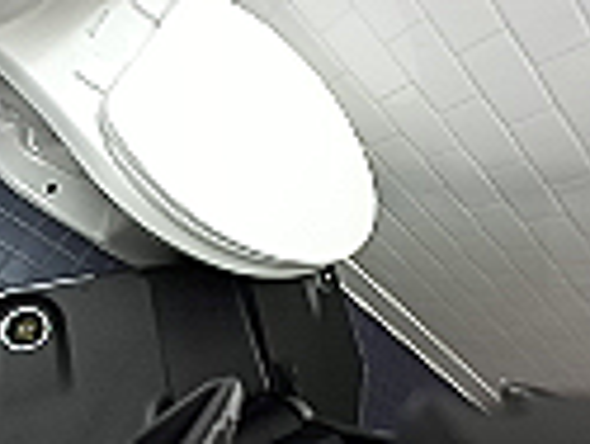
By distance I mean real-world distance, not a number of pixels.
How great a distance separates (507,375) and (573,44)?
1.131 meters

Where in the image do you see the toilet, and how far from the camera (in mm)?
(40, 153), 825 mm

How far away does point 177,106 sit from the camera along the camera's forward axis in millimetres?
535

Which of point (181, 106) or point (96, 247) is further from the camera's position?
point (96, 247)

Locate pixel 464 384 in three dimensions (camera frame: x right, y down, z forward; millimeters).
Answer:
(611, 588, 1518)

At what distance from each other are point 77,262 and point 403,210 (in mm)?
703

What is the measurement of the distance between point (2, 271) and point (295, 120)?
601 millimetres

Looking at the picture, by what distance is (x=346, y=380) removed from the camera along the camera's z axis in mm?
835

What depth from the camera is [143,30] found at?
1.888ft

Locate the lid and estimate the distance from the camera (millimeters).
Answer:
(238, 129), 587 millimeters

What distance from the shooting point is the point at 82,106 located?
0.491 meters

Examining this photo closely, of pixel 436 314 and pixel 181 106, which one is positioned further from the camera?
pixel 436 314

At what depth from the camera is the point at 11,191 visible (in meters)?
0.810

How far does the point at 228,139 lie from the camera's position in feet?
1.877

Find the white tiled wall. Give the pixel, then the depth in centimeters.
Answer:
[559, 177], 75.1 centimeters

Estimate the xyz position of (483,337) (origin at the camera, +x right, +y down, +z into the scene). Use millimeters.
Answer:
(563, 346, 1263)

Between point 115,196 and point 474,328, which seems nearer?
point 115,196

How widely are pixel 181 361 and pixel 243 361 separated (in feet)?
0.366

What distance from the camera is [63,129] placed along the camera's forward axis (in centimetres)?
48.3

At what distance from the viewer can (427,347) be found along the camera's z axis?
141.0cm
